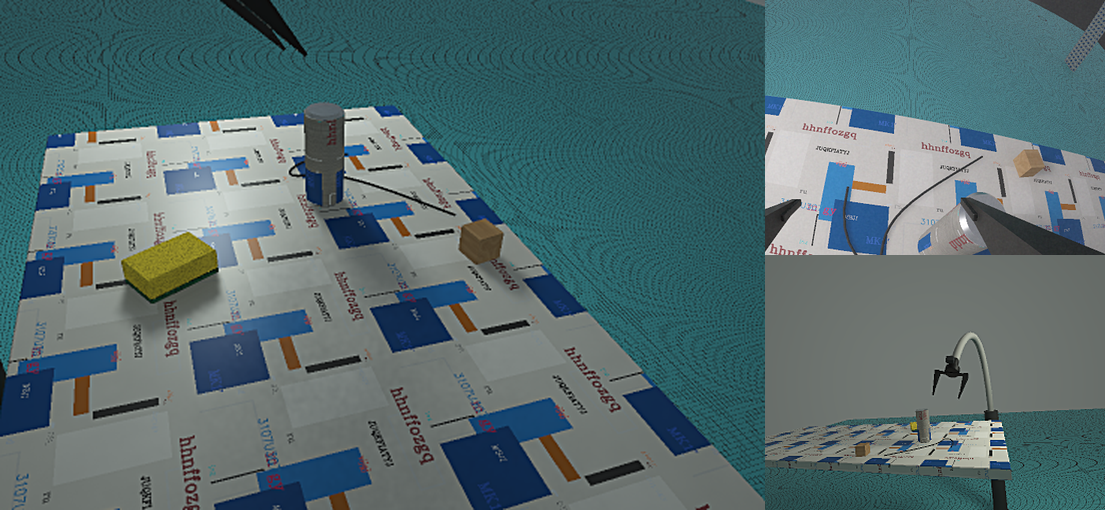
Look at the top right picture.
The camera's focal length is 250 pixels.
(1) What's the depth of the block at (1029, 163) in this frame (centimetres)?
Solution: 41.8 cm
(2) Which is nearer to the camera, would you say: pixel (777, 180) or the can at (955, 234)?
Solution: The can at (955, 234)
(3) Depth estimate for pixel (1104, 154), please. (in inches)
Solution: 74.6 in
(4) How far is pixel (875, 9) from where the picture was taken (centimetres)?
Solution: 202.0 cm
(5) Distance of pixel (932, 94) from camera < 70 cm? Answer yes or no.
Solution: No
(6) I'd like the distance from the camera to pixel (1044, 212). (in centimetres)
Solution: 41.1 cm
